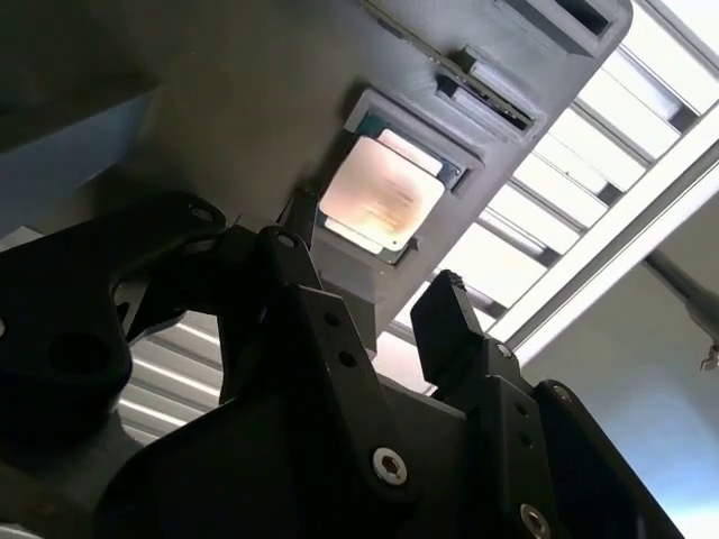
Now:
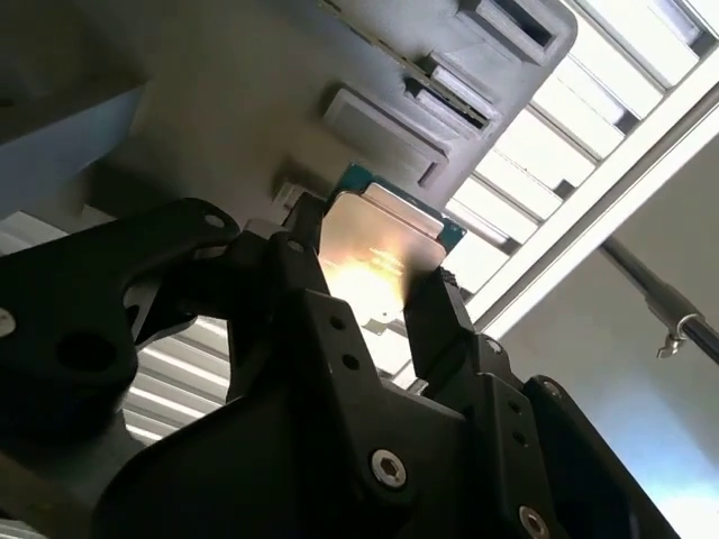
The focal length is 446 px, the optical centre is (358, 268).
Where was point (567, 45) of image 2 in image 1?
[623, 32]
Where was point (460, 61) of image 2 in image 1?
[497, 55]
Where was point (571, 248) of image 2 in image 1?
[616, 258]
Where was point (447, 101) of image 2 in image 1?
[486, 100]
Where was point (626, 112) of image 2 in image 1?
[682, 108]
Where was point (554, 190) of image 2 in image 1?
[598, 195]
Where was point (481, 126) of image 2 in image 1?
[524, 127]
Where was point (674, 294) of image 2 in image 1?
[717, 301]
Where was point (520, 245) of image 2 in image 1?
[560, 256]
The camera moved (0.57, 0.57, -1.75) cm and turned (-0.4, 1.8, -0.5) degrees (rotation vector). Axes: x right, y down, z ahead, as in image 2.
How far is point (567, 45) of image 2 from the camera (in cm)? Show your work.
Same point in image 1: (623, 32)
Lens distortion: small
Corrected for the turn = (623, 32) rotated by (0.4, -1.8, 0.5) degrees = (607, 35)
Disparity in x = 607 - 567 = 40 px
Pixels from centre = 607 - 358 = 249 px
Depth = (focal length · move right - pixels from centre · move ahead) / disparity = (446 · 0.57 - 249 · (-1.75)) / 40 = (254.22 - (-435.75)) / 40 = 689.97 / 40 = 17.2 cm
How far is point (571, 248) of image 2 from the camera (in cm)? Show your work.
Same point in image 1: (616, 258)
Lens distortion: small
Corrected for the turn = (616, 258) rotated by (0.4, -1.8, 0.5) degrees = (598, 257)
Disparity in x = 598 - 571 = 27 px
Pixels from centre = 598 - 358 = 240 px
Depth = (focal length · move right - pixels from centre · move ahead) / disparity = (446 · 0.57 - 240 · (-1.75)) / 27 = (254.22 - (-420)) / 27 = 674.22 / 27 = 25.0 cm
